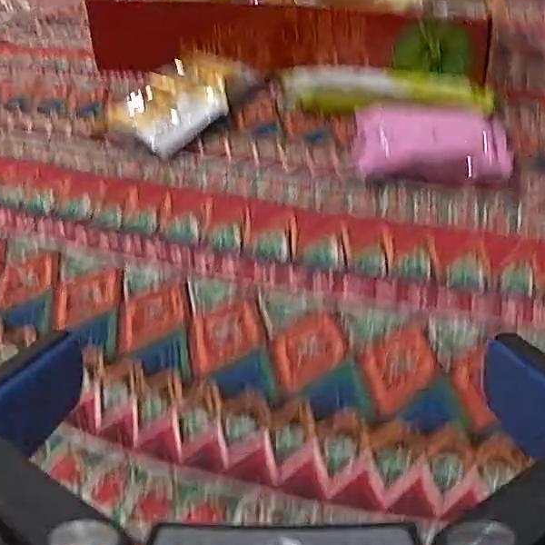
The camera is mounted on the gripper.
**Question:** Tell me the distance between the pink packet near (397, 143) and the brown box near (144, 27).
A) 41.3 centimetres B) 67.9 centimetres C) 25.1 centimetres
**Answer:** C)

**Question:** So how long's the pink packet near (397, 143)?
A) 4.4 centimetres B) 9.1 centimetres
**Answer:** B)

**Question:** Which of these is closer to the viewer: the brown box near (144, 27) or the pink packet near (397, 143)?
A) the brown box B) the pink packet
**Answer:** B)

